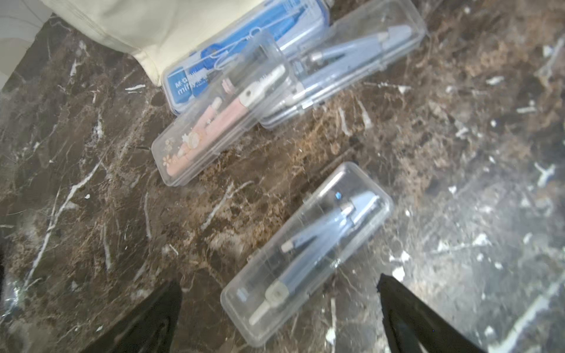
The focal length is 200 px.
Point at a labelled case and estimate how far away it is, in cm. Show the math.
Position in the image: (336, 221)
Edges: (278, 231), (327, 278)
Span in the image = sqrt((327 - 278)^2 + (278 - 231)^2) = 68 px
True span ≈ 4.9 cm
Distance from the camera = focal length * true span / span in the image = 200 * 4.9 / 68 = 14.4 cm
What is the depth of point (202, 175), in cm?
18.2
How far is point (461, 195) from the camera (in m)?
0.137
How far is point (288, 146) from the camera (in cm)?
16.7
